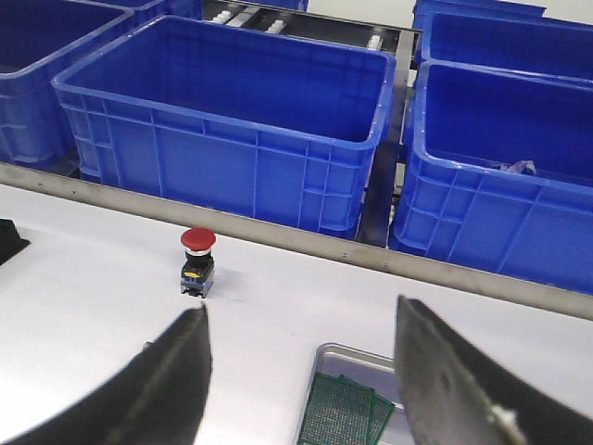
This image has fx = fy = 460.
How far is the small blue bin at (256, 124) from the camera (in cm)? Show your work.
Real size ~ 41.1 cm
Opposite edges: (53, 83), (374, 147)
Apparent size = sqrt((374 - 53)**2 + (147 - 83)**2) = 327 px
Distance = focal length * real size / apparent size = 460 * 41.1 / 327 = 57.8 cm
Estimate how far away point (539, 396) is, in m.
0.07
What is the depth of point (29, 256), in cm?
56.7
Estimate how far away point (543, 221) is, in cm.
52.6
